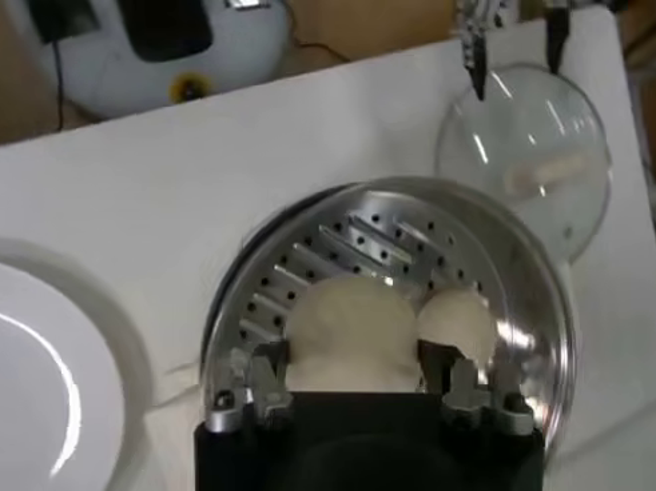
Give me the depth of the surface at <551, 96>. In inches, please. 23.8in.
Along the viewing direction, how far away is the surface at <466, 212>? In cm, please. 36.6cm.
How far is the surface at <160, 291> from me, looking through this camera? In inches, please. 18.6in.
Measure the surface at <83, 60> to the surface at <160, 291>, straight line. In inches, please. 27.1in.
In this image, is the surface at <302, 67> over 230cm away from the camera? No.
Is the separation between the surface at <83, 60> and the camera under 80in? Yes.
